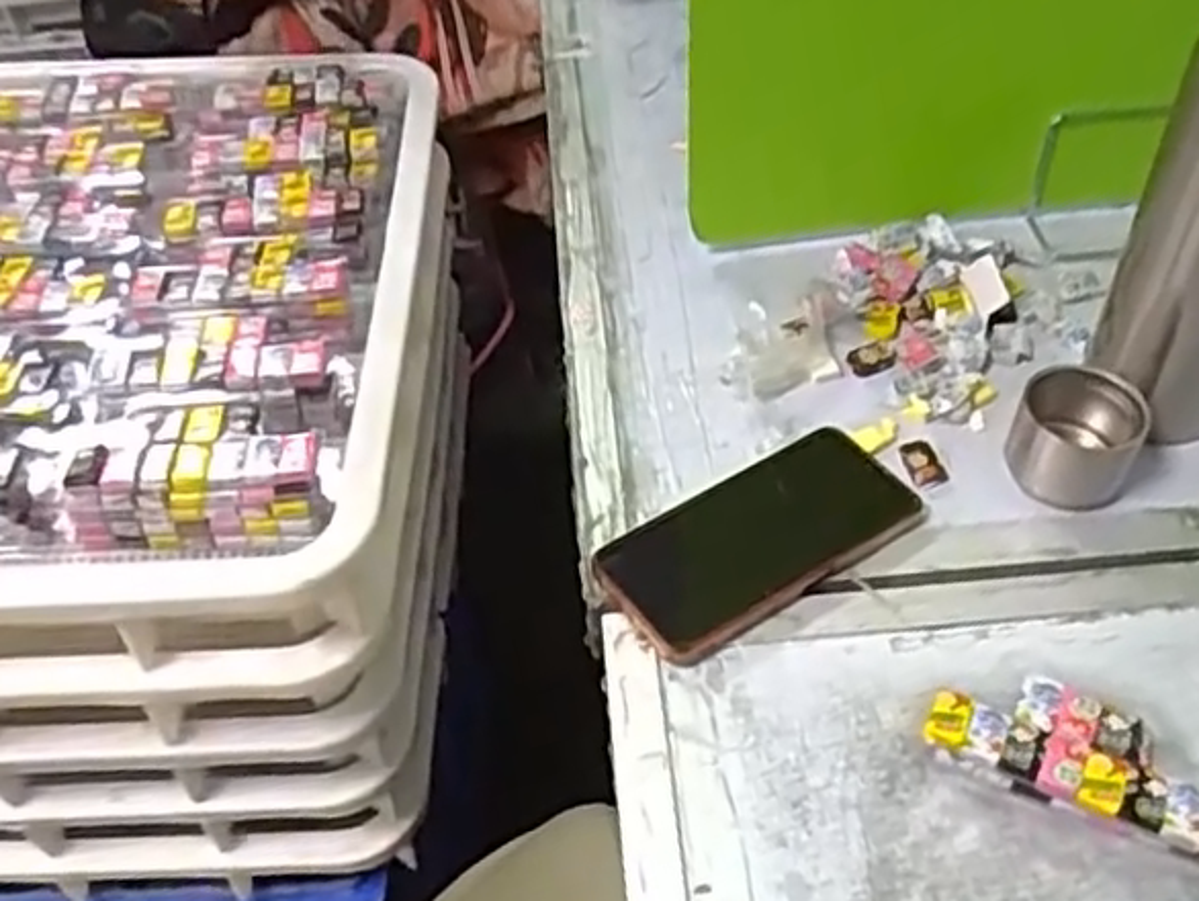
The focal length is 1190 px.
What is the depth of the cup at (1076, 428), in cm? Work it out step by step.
Opposite edges: (1007, 436), (1148, 436)
True size across the line of sight ≈ 7.5 cm
Size in pixels = 1148 - 1007 = 141 px
Depth = focal length * true size / size in pixels = 1190 * 7.5 / 141 = 63.3 cm
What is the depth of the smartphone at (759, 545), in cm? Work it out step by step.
Opposite edges: (629, 620), (883, 466)
True size across the line of sight ≈ 15.5 cm
Size in pixels = sqrt((883 - 629)^2 + (620 - 466)^2) = 297 px
Depth = focal length * true size / size in pixels = 1190 * 15.5 / 297 = 62.1 cm
